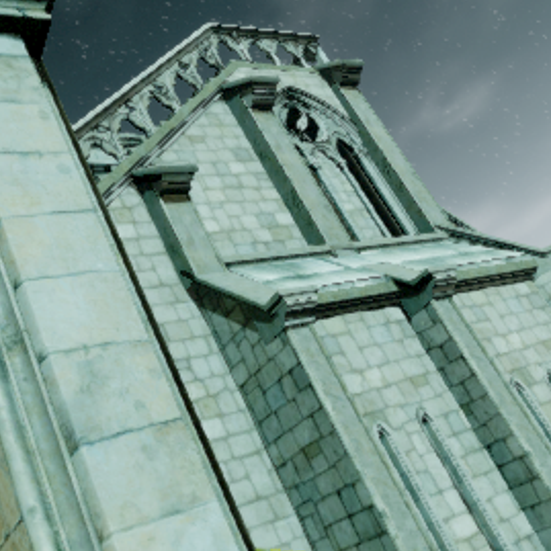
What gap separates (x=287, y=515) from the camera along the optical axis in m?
9.25

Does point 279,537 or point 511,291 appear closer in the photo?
point 279,537

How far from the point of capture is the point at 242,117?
1409 centimetres

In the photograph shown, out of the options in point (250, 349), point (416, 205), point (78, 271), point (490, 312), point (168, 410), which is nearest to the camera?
point (168, 410)

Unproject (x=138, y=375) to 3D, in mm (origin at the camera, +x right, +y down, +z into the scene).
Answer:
(-574, 419, 2651)

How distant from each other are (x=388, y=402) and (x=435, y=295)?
6.75 ft

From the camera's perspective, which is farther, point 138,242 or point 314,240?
point 314,240

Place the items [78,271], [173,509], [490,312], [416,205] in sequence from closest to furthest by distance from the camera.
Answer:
[173,509], [78,271], [490,312], [416,205]

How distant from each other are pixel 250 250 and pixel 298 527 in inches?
196

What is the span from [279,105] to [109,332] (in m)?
13.4

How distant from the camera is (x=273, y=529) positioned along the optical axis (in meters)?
8.99

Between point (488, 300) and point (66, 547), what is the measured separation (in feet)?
38.6

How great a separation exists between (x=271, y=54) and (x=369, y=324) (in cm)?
831

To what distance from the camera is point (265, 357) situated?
9448 millimetres

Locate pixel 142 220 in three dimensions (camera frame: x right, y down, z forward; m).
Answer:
(-2.32, -0.94, 11.14)

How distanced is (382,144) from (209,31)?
473 cm

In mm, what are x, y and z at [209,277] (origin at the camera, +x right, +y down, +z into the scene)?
(-1073, 45, 10365)

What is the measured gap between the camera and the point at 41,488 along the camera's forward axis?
2352 millimetres

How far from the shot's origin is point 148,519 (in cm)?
231

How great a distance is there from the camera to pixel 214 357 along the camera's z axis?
10.2m

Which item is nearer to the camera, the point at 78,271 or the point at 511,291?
the point at 78,271

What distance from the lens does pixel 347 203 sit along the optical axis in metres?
19.2

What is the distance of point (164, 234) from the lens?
11009 mm
